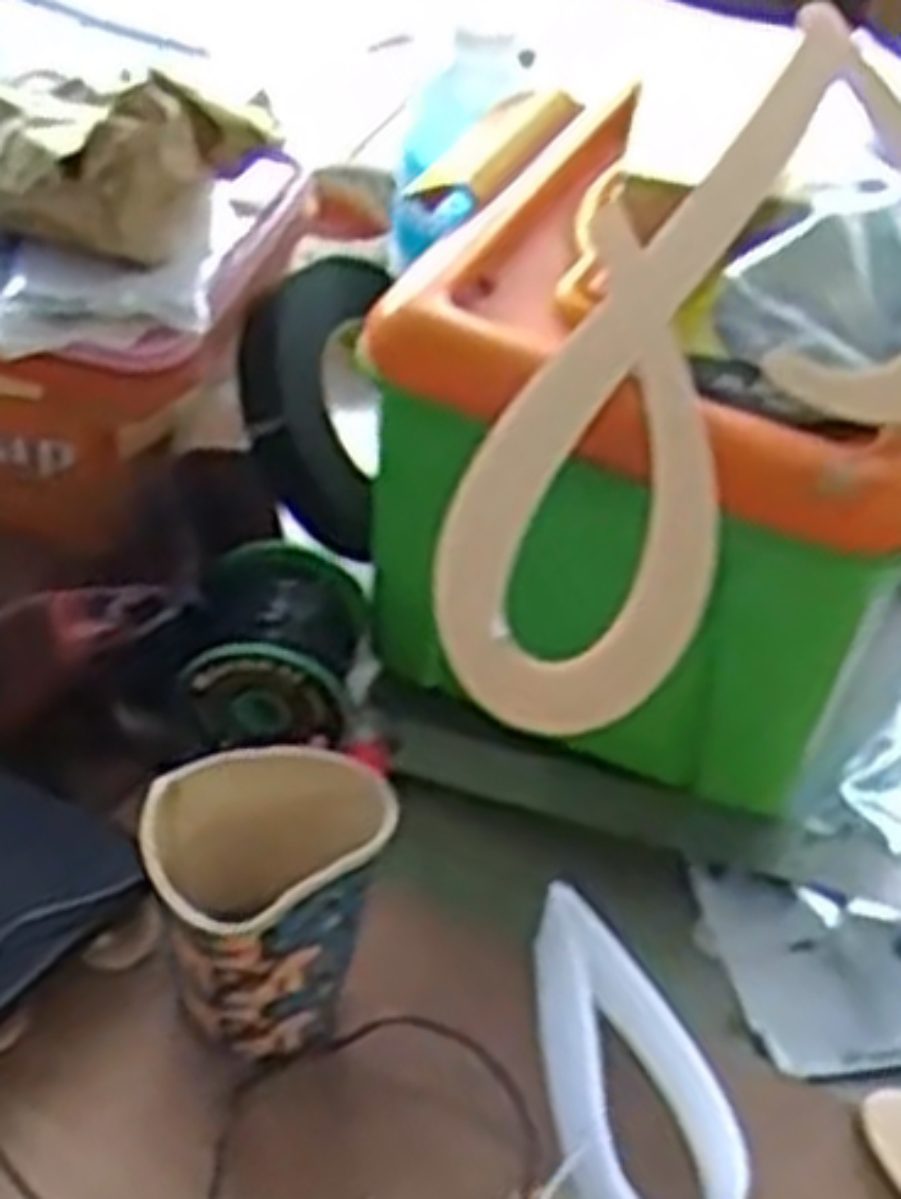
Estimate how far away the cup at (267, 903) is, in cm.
61.4
